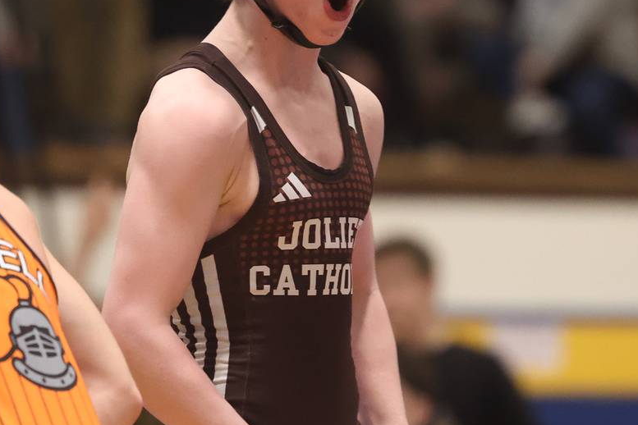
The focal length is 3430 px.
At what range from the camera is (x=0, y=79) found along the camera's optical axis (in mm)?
14482

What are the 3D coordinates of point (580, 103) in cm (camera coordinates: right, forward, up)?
(147, 1930, 61)

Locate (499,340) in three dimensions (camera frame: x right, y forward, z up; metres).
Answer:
(0.94, 17.89, -0.67)

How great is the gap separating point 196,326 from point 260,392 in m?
0.21

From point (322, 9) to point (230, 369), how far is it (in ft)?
2.22

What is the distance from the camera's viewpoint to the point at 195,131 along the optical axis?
5959 millimetres

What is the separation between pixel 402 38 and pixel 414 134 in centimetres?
62

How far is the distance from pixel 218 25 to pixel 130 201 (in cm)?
64

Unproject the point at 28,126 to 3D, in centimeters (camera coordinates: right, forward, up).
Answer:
(-127, 1502, 38)

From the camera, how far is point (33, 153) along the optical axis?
14.6m

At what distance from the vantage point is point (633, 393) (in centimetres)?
1835

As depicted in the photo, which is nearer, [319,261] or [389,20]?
[319,261]

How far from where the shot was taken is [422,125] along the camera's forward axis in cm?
1884

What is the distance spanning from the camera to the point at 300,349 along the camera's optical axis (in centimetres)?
615

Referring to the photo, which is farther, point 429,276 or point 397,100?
point 397,100

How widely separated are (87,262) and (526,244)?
3861 mm

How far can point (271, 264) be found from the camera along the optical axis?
610 centimetres

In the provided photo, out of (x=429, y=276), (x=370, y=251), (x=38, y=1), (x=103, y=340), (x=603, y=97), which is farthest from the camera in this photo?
(x=603, y=97)

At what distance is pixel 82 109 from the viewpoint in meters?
16.7

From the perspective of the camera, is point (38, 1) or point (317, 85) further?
point (38, 1)

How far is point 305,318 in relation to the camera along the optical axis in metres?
6.16

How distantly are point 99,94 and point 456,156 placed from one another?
2.58 metres

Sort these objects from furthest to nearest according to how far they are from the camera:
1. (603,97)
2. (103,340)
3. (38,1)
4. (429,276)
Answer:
(603,97)
(38,1)
(429,276)
(103,340)
